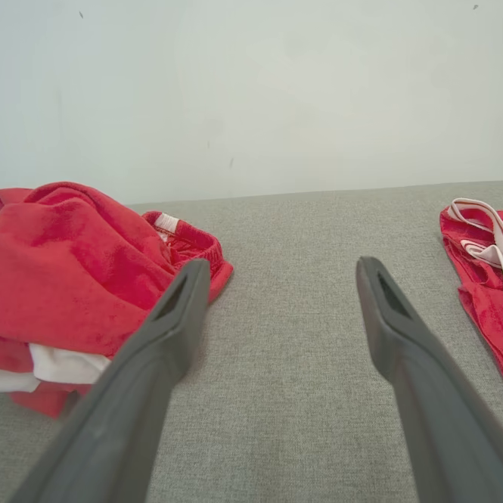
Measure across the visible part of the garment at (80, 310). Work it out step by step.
Real size ≈ 13.0 cm
Opposite edges: (43, 413), (120, 204)
Size in the image = √((120 - 43)² + (413 - 204)²) = 223 px
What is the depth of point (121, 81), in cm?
58.1
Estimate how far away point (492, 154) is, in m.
0.604
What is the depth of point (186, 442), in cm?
20.6
